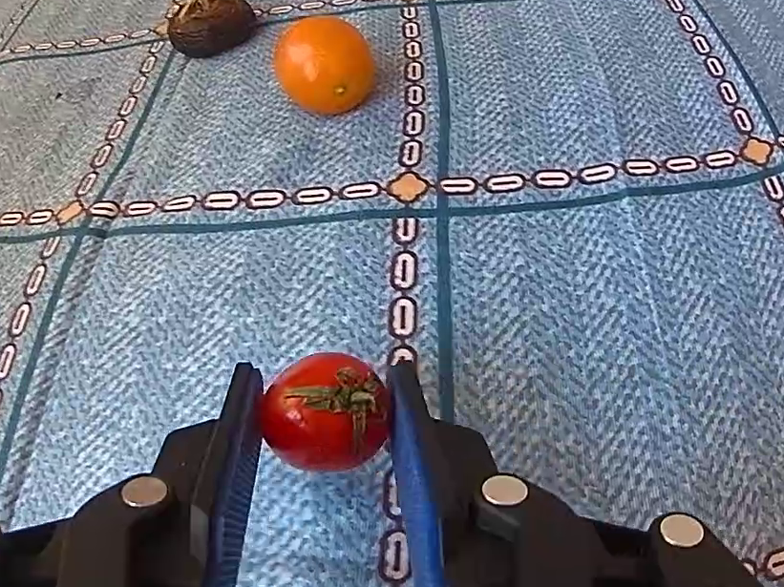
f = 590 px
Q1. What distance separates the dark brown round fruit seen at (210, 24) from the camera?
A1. I'd say 10.0 inches.

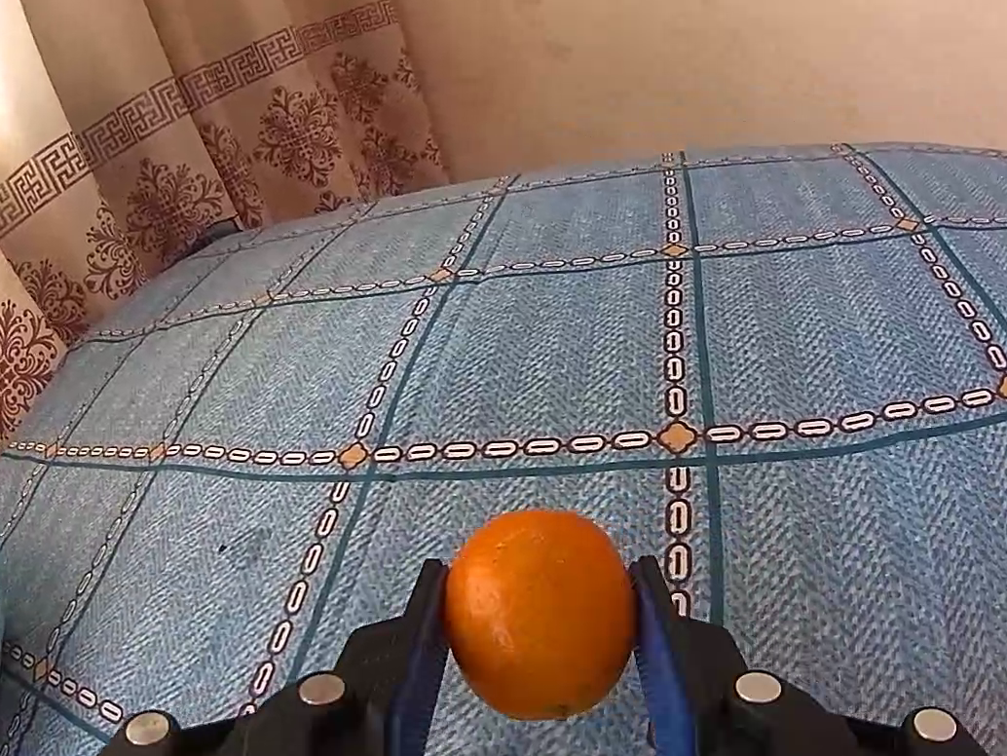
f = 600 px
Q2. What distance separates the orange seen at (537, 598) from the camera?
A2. I'd say 3.9 inches.

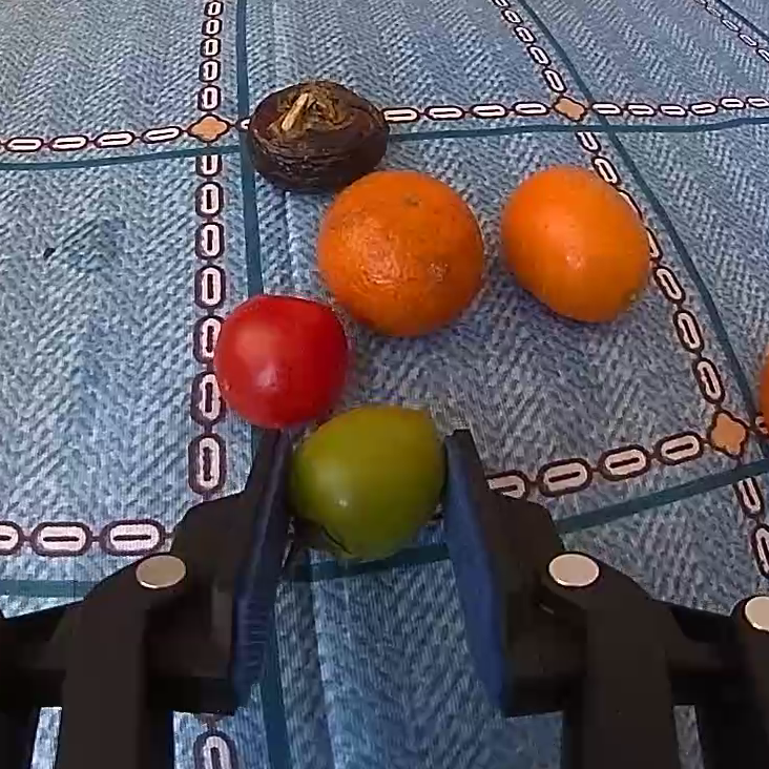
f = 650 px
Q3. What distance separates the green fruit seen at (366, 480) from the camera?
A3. I'd say 4.2 inches.

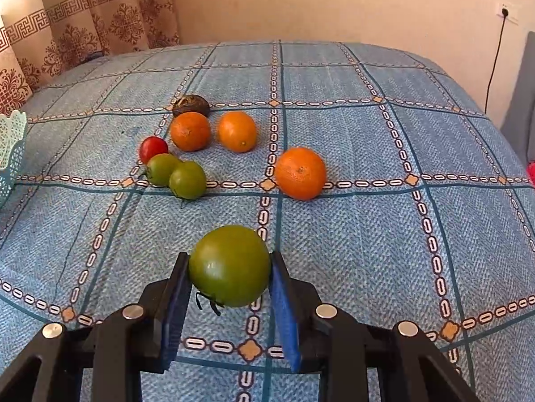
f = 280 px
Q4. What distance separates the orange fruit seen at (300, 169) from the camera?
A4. I'd say 7.5 inches.

